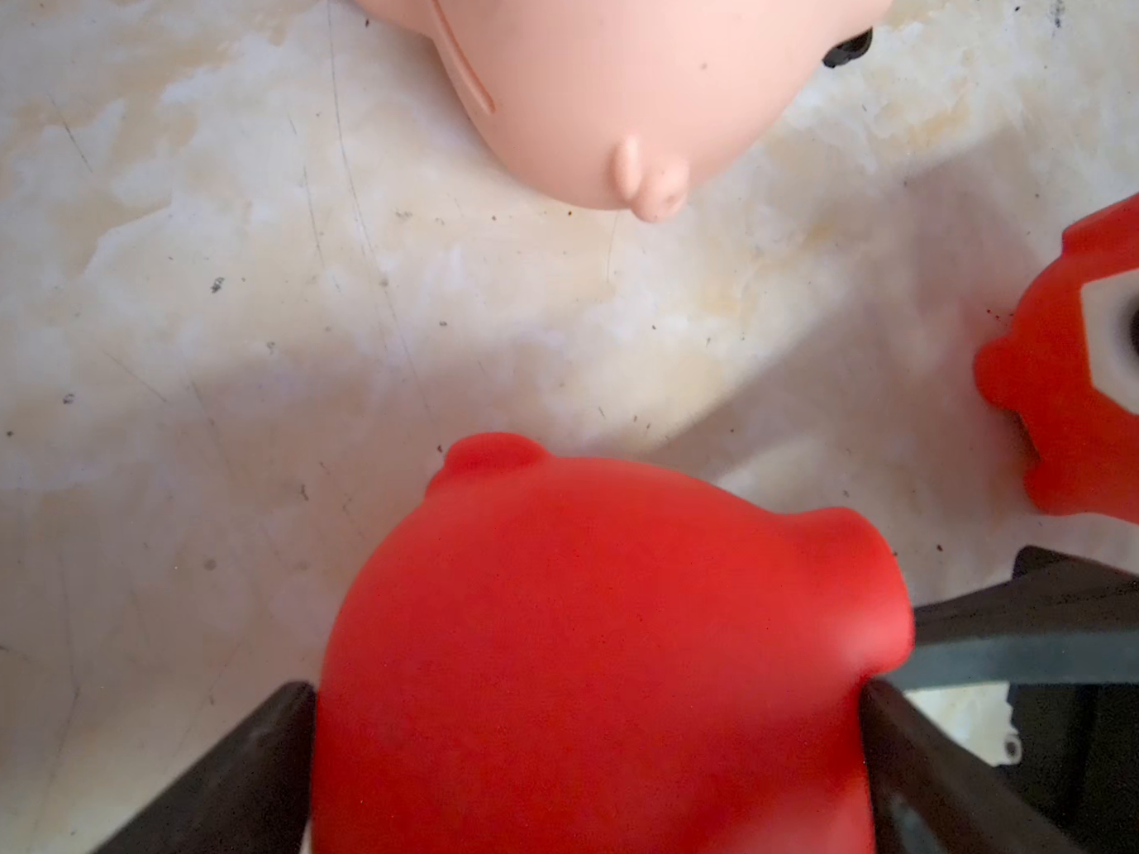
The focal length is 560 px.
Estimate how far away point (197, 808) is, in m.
0.067
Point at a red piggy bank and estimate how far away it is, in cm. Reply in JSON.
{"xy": [608, 645], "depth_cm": 7.6}
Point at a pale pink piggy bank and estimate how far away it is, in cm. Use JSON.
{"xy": [631, 32], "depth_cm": 10.9}
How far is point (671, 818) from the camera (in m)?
0.069
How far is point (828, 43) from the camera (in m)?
0.131
